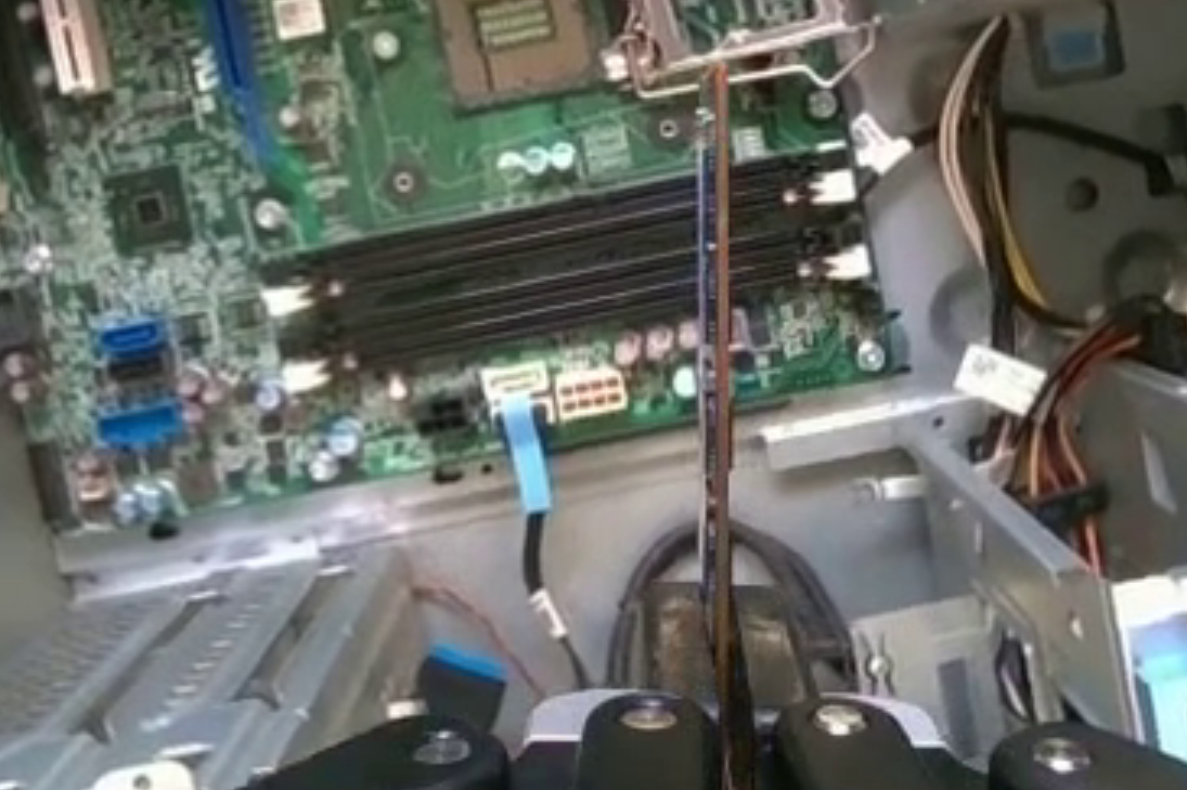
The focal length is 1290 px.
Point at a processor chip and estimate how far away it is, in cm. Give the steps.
Location: (512, 21)
Opposite edges: (444, 39), (581, 10)
Apparent size = √((581 − 444)² + (39 − 10)²) = 140 px
True size ≈ 3.9 cm
Distance = focal length × true size ÷ apparent size = 1290 × 3.9 ÷ 140 = 35.9 cm
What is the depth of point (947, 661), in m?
0.325
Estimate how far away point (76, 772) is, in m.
0.236
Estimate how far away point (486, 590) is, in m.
0.379
